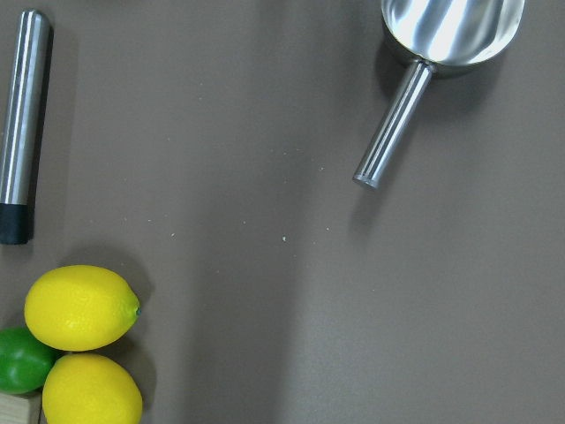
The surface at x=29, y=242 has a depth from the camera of 0.373 metres.
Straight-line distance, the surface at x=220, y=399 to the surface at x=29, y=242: 0.224 metres.
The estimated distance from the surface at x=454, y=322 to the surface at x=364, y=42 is 0.235 metres.
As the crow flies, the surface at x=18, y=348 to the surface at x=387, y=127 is 0.336 metres.
